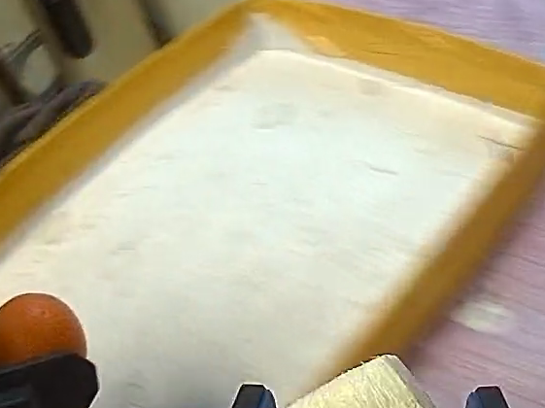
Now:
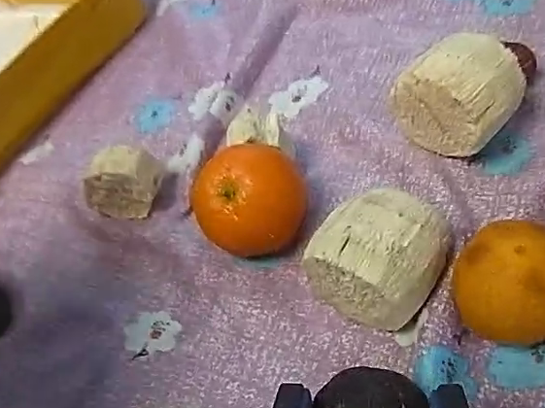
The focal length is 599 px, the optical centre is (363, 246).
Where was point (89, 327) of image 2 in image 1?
out of view
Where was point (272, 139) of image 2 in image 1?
out of view
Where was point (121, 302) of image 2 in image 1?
out of view
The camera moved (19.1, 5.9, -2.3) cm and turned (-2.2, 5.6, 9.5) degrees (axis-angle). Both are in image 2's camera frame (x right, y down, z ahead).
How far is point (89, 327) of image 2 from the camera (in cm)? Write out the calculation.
Match in image 1: out of view, so can't triangulate
Depth by eye ≈ 18.7 cm
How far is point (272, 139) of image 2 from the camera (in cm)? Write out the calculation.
Match in image 1: out of view, so can't triangulate
Depth by eye ≈ 20.1 cm
